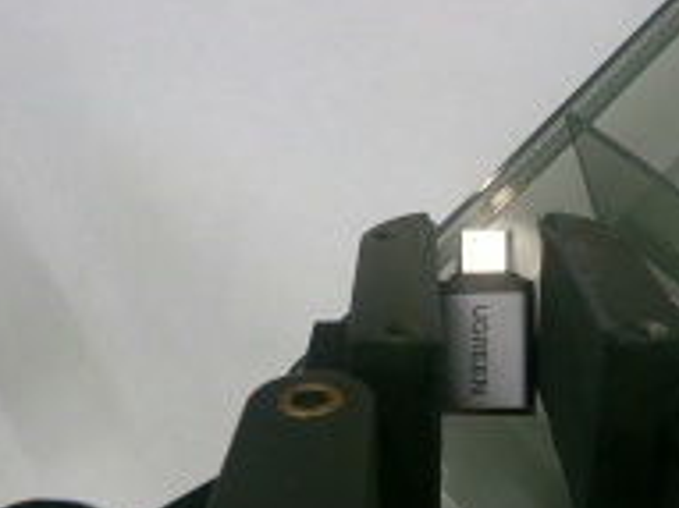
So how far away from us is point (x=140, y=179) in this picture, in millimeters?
223 mm.
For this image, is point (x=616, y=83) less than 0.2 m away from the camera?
Yes.
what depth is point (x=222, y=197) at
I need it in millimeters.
207 mm.
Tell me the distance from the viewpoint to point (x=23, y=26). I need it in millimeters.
282 mm.
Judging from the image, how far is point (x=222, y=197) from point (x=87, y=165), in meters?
0.053 m.
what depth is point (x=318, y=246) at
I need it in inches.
7.3 in.
